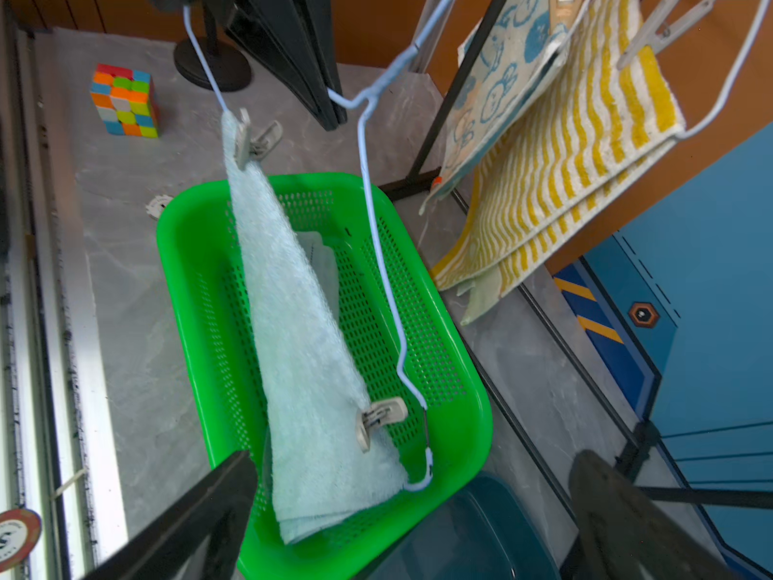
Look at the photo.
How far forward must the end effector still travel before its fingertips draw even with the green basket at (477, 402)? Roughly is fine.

0.21 metres or so.

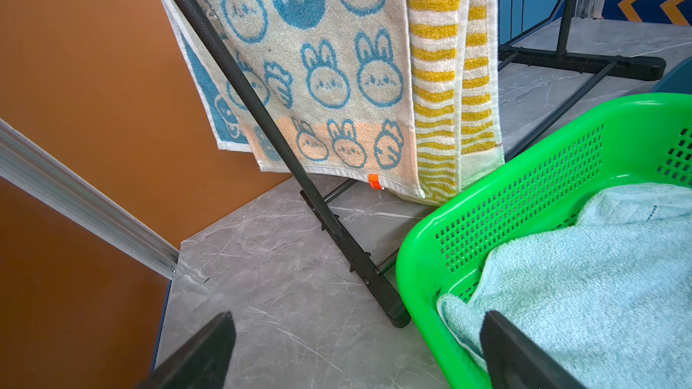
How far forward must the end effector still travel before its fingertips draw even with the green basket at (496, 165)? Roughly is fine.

0.20 metres or so.

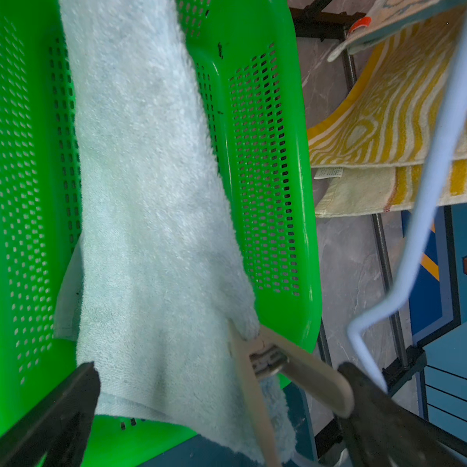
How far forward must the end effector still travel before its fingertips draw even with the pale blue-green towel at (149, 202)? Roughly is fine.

0.06 metres or so.

